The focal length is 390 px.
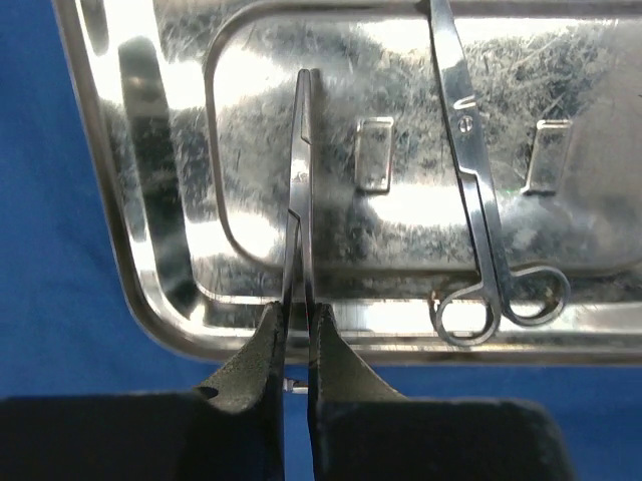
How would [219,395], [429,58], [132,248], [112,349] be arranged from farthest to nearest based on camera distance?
[112,349] > [132,248] > [429,58] > [219,395]

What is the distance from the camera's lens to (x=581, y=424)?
0.580 ft

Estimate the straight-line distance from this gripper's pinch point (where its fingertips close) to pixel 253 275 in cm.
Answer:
2.5

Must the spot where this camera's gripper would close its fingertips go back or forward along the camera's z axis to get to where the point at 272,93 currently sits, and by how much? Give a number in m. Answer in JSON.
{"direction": "back", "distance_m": 0.021}

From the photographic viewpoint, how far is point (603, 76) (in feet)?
0.402

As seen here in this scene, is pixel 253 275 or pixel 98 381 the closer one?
pixel 253 275

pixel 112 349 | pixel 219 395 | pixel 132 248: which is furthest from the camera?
pixel 112 349

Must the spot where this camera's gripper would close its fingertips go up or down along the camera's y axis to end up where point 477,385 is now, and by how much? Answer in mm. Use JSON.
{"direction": "down", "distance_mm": 39}

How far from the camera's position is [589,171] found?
0.442 feet

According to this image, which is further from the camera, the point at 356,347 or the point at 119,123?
the point at 356,347

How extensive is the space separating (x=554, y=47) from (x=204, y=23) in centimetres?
10.8

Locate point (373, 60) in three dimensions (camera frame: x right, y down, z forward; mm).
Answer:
(14, -58, 122)

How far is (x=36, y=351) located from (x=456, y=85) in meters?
0.200

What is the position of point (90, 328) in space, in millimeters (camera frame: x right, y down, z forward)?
(-100, 36, 164)

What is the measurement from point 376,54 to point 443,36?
21 mm

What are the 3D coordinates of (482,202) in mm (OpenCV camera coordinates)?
(55, -15, 139)

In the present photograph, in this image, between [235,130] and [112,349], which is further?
[112,349]

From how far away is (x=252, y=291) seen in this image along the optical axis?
15.7 centimetres

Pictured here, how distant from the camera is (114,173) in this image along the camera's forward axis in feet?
0.448

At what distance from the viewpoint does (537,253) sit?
14.7 centimetres

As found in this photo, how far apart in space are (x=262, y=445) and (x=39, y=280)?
0.150m

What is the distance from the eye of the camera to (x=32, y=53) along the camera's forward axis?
0.123 meters

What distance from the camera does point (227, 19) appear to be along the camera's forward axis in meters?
0.119

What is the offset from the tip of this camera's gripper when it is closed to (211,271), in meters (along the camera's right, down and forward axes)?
(-0.038, -0.014, 0.005)

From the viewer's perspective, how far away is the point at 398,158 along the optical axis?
134mm

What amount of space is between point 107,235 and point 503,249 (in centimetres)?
14.9

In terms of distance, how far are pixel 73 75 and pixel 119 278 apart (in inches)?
2.79
